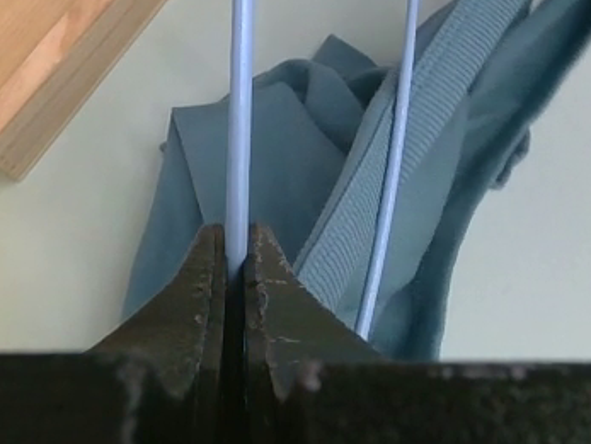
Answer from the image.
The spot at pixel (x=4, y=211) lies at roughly 370 millimetres from the camera.
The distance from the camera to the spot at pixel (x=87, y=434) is 33 millimetres.
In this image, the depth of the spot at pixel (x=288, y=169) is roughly 310 millimetres.
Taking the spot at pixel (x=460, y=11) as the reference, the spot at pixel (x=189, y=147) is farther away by 100 millimetres.
